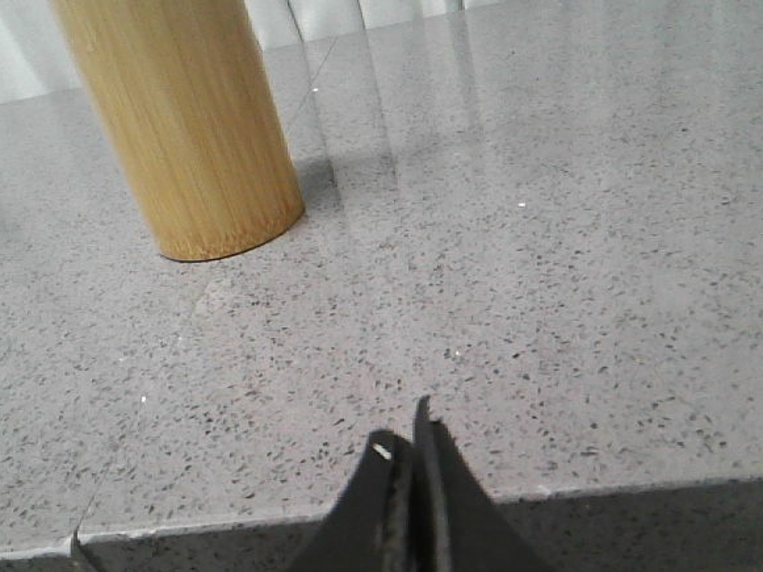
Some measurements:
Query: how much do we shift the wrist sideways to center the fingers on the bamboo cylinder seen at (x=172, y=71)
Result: left 9.8 cm
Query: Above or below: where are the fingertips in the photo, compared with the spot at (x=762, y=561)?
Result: above
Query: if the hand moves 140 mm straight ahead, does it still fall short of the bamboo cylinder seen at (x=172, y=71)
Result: yes
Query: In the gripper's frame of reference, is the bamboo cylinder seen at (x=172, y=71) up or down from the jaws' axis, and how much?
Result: up 6.5 cm
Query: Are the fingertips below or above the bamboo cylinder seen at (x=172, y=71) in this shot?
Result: below
